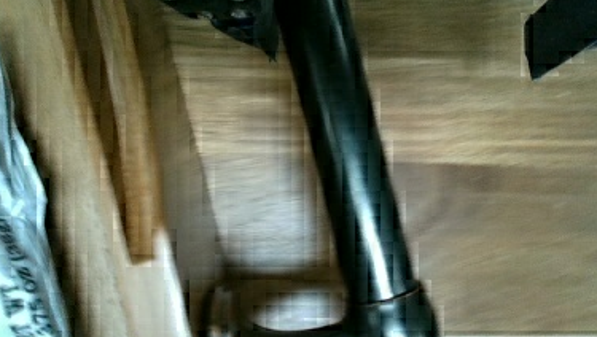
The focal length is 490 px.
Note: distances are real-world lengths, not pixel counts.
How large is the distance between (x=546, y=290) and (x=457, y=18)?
0.127m

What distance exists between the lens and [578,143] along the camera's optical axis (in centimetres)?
22.0

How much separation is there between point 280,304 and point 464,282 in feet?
0.262

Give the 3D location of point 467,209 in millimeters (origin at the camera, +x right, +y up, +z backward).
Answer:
(74, -18, -215)

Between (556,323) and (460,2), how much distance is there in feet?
0.487

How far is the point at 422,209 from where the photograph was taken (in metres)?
0.213

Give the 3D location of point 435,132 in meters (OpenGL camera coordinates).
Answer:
(0.060, 0.016, -0.214)

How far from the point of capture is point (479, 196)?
0.707 ft

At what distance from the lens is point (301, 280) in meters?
0.206

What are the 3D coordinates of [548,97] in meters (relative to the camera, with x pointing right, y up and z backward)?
(0.112, 0.032, -0.220)

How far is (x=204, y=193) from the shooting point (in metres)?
0.201

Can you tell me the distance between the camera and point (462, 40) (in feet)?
0.711

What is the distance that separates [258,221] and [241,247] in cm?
1.3

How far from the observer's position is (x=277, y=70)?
0.681 feet

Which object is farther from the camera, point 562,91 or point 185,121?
point 562,91

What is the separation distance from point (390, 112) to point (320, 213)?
5.4cm

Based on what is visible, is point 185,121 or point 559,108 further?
point 559,108

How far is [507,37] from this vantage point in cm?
21.9

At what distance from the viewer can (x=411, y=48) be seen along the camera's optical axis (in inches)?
8.45
